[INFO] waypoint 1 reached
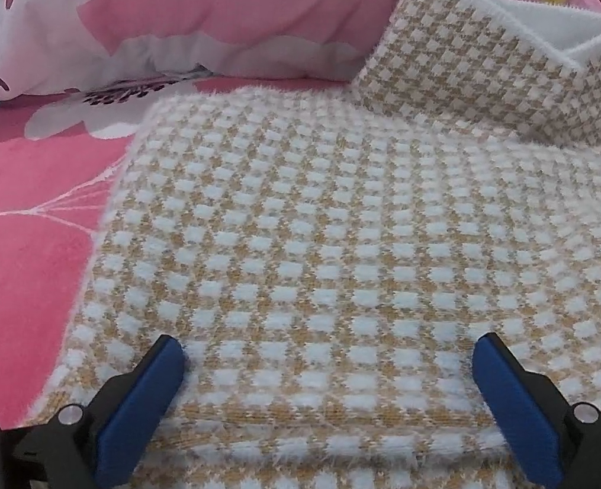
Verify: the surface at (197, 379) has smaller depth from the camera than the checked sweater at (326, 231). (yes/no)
Yes.
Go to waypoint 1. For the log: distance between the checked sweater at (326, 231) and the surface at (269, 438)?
8.3 cm.
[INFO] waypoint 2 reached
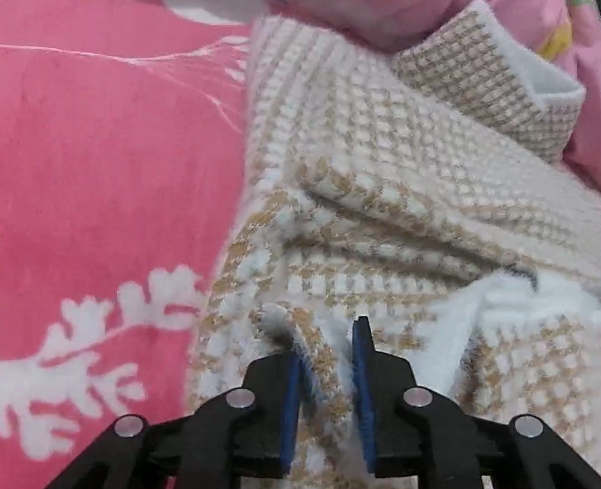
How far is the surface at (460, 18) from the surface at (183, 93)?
24.6 cm.
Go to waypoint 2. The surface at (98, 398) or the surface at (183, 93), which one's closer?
The surface at (98, 398).
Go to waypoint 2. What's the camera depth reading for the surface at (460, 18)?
25.7 cm.
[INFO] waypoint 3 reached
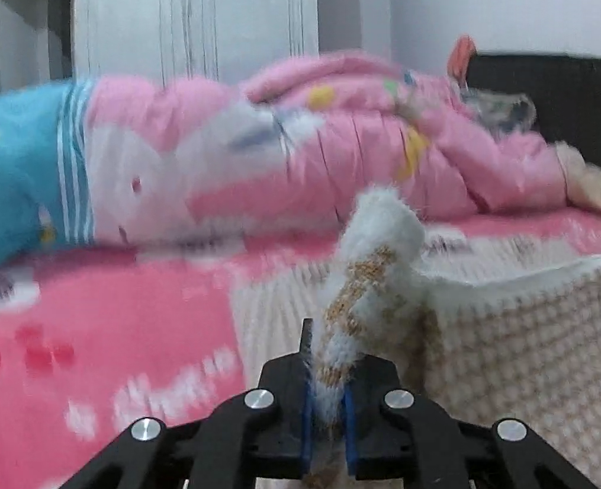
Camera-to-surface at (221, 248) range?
59.5 cm.
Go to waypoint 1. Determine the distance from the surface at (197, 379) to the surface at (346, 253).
7.0 cm.
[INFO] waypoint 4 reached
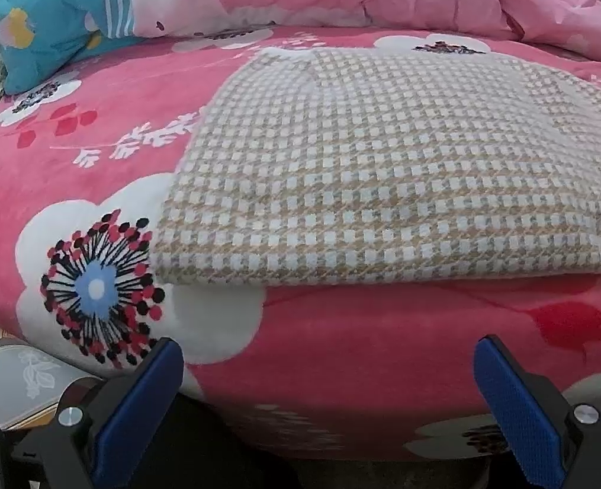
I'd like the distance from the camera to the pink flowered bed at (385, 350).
21.8 cm.
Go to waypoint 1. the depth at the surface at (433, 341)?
11.0 cm.
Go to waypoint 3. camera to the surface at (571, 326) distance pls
11.9 cm.
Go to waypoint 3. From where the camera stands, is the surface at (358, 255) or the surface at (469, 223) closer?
The surface at (358, 255).
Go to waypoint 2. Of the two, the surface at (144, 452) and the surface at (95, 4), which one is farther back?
The surface at (95, 4).
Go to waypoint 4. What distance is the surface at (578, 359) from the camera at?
20.0 cm.
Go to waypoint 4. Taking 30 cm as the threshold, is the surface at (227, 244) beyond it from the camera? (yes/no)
No.
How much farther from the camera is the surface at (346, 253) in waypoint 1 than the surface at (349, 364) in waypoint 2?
2.5 cm.
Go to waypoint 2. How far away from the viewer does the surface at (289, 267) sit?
15.3 cm.
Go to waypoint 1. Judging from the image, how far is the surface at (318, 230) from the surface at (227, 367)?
6.5 cm.
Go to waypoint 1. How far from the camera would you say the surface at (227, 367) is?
10.6 cm.
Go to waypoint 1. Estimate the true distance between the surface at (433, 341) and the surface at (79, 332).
11.6 cm.
